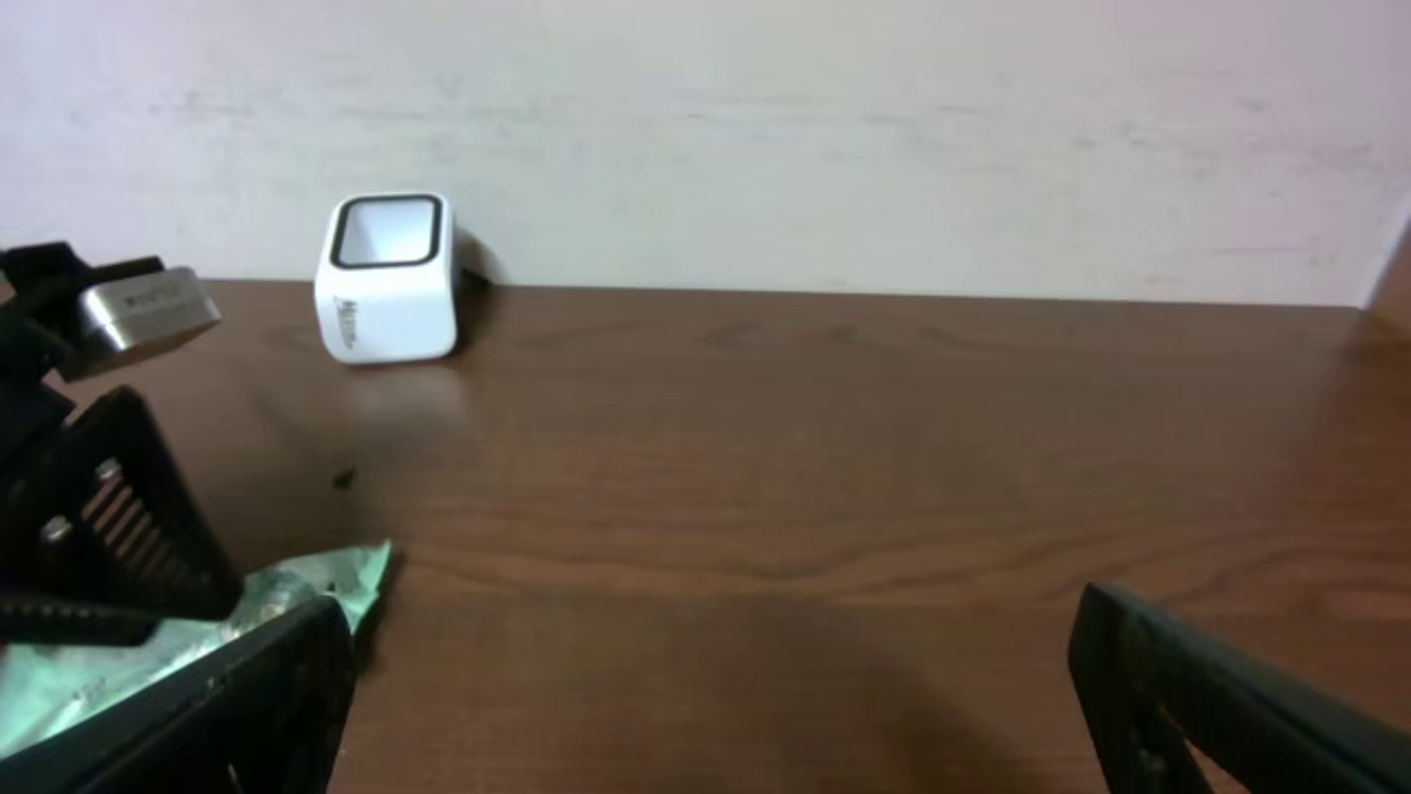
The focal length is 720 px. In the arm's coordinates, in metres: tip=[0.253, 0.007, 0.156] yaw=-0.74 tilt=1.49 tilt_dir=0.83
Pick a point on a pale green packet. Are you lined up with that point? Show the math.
Pale green packet: pixel (60, 680)
Where the gripper would land if lowered straight down: below the picture
Offset right in the picture ≈ -0.232 m
Offset up in the picture ≈ 0.106 m
Picture right, in the arm's axes = (cos(yaw), sin(yaw)) = (cos(-0.74), sin(-0.74)) = (0.738, -0.674)
Picture up, in the arm's axes = (-sin(yaw), cos(yaw)) = (0.674, 0.738)
Move = offset right * picture right + offset up * picture up = -0.232 * (0.738, -0.674) + 0.106 * (0.674, 0.738) = (-0.100, 0.235) m
Goal = tip + move = (0.253, 0.007) + (-0.100, 0.235) = (0.153, 0.242) m
Distance to move = sqrt((-0.100)^2 + 0.235^2) = 0.255 m
Lined up (within 0.02 m)? 0.255 >= 0.02, so no
